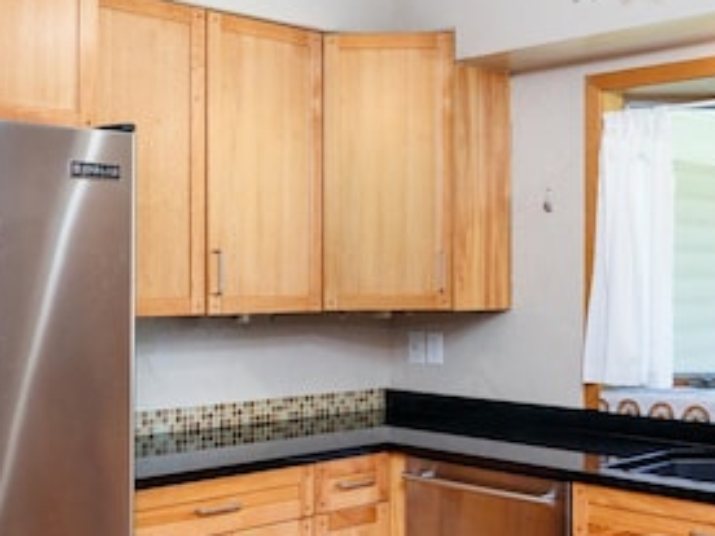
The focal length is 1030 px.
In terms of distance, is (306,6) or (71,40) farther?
(306,6)

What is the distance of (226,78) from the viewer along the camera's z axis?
10.8 ft

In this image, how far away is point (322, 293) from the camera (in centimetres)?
349

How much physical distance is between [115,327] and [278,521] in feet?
3.10

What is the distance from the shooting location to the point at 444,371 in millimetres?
3930

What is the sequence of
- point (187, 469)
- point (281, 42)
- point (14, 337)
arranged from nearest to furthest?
point (14, 337), point (187, 469), point (281, 42)

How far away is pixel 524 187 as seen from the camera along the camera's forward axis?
3695mm

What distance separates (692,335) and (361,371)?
4.22 ft

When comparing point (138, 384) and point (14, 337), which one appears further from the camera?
point (138, 384)

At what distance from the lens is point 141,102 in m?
3.08

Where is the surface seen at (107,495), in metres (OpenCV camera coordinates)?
(-0.58, 0.53, 2.40)

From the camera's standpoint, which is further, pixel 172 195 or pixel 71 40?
pixel 172 195

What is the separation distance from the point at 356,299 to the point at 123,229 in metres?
1.21

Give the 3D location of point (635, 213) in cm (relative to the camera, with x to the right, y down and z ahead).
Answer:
(91, -18, 337)

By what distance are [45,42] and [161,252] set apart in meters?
0.74

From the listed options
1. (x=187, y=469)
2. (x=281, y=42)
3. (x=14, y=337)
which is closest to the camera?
(x=14, y=337)

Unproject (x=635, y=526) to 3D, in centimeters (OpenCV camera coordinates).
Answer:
(74, 69, 270)

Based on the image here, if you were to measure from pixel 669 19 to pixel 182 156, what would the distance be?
58.3 inches

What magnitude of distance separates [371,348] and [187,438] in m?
0.93

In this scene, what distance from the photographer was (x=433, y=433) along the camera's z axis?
3.58 metres

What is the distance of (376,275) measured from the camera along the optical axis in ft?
11.6

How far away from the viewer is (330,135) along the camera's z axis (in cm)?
353

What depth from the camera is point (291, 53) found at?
3.48 meters
